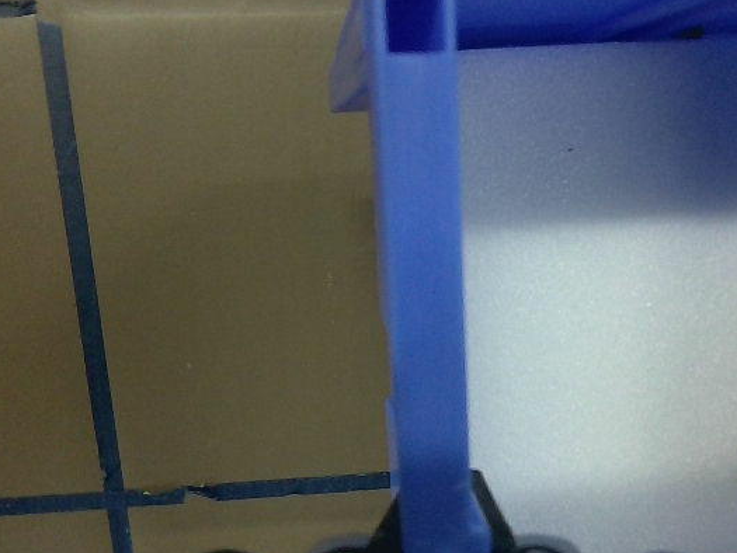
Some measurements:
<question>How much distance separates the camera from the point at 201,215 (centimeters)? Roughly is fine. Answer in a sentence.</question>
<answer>Looking through the camera, the point at 201,215 is about 31 cm away.</answer>
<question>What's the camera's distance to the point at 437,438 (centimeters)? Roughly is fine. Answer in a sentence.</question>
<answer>Seen from the camera, the point at 437,438 lies at a depth of 10 cm.</answer>
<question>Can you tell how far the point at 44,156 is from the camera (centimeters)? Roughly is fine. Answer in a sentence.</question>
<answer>The distance from the camera to the point at 44,156 is 30 cm.</answer>
